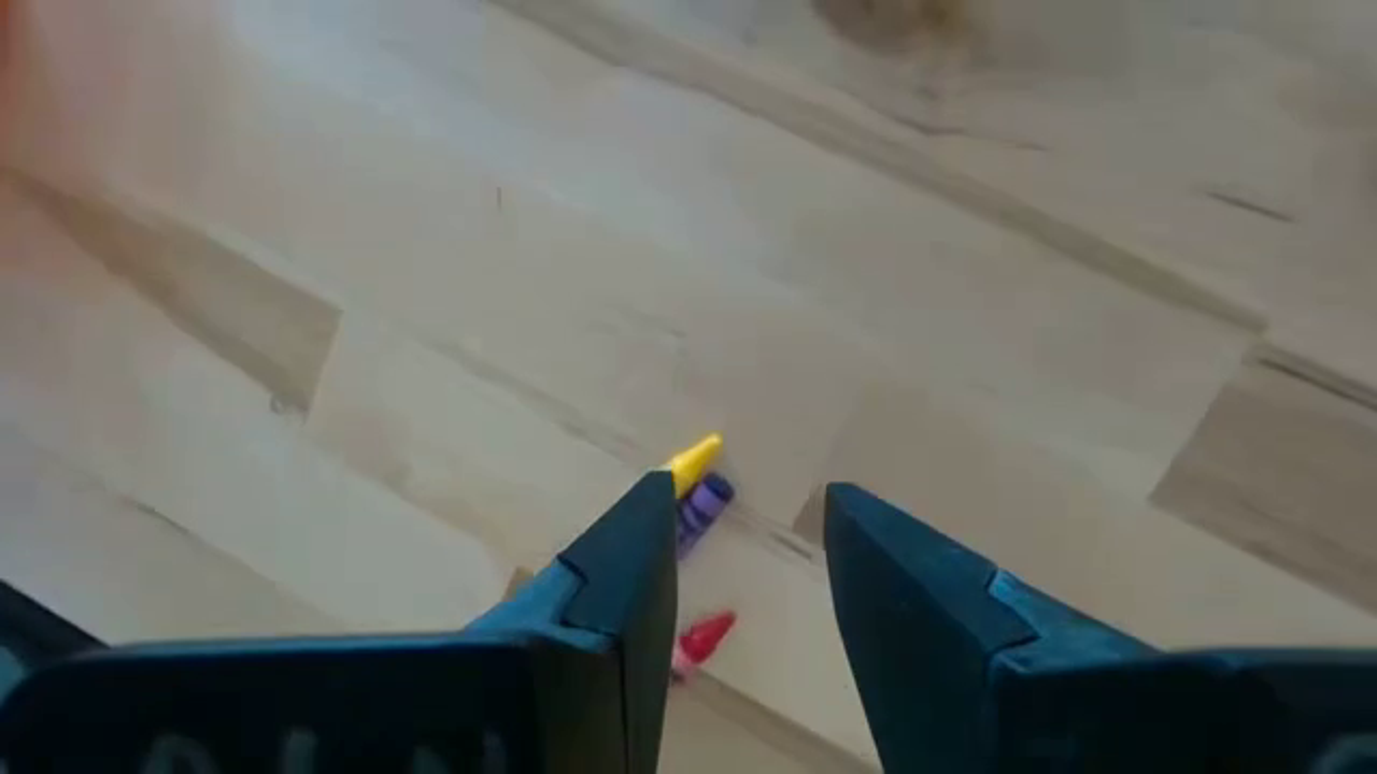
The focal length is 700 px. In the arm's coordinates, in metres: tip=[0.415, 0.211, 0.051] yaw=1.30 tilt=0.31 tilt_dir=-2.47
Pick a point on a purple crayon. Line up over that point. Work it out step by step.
Purple crayon: pixel (704, 504)
Spot straight below the gripper: (805, 428)
Offset right in the image ≈ -0.021 m
Offset up in the image ≈ -0.017 m
Image right, in the arm's axes = (cos(yaw), sin(yaw)) = (cos(1.30), sin(1.30)) = (0.267, 0.964)
Image up, in the arm's axes = (-sin(yaw), cos(yaw)) = (-0.964, 0.267)
Move = offset right × image right + offset up × image up = -0.021 × (0.267, 0.964) + (-0.017) × (-0.964, 0.267) = (0.011, -0.025) m
New position = tip + move = (0.415, 0.211) + (0.011, -0.025) = (0.426, 0.186) m
Length of the move = √(0.011² + (-0.025)²) = 0.027 m
Lined up already (within 0.02 m)? 0.027 ≥ 0.02, so no
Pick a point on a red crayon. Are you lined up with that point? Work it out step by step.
Red crayon: pixel (696, 646)
Spot straight below the gripper: (805, 428)
Offset right in the image ≈ -0.025 m
Offset up in the image ≈ -0.057 m
Image right, in the arm's axes = (cos(yaw), sin(yaw)) = (cos(1.30), sin(1.30)) = (0.267, 0.964)
Image up, in the arm's axes = (-sin(yaw), cos(yaw)) = (-0.964, 0.267)
Move = offset right × image right + offset up × image up = -0.025 × (0.267, 0.964) + (-0.057) × (-0.964, 0.267) = (0.048, -0.039) m
New position = tip + move = (0.415, 0.211) + (0.048, -0.039) = (0.463, 0.172) m
Length of the move = √(0.048² + (-0.039)²) = 0.062 m
Lined up (within 0.02 m)? 0.062 ≥ 0.02, so no
